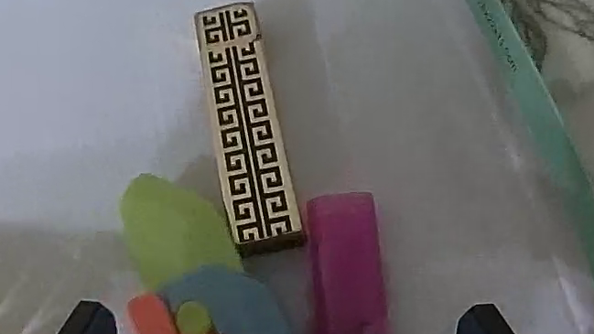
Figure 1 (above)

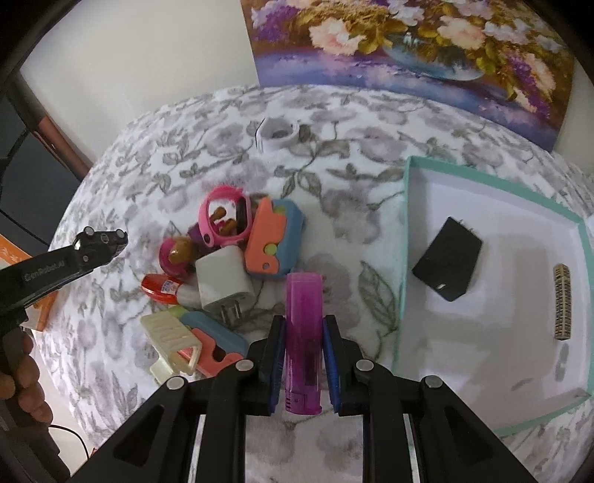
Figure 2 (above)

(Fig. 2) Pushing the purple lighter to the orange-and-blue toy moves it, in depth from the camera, farther
